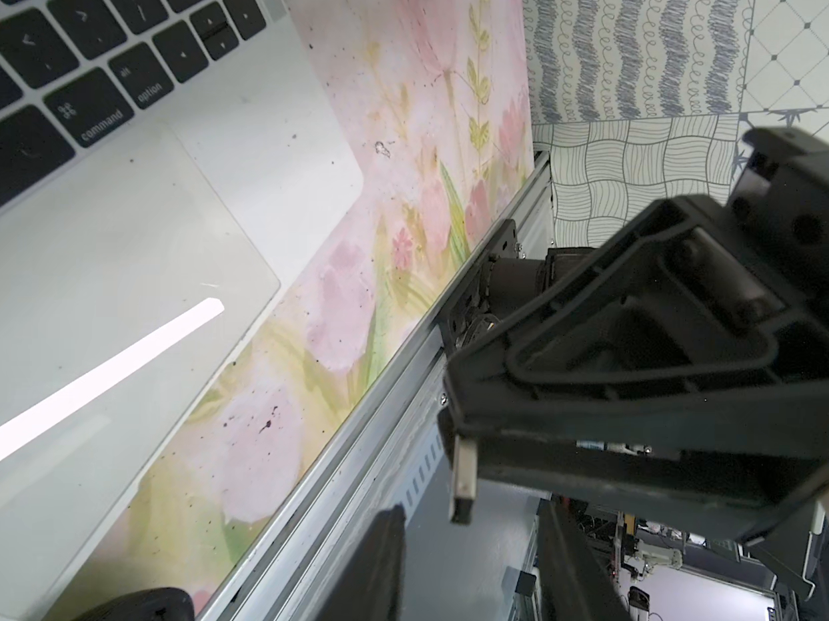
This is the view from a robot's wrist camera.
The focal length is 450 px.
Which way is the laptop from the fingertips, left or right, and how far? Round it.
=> left by 12 cm
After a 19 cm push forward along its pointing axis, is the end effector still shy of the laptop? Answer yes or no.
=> no
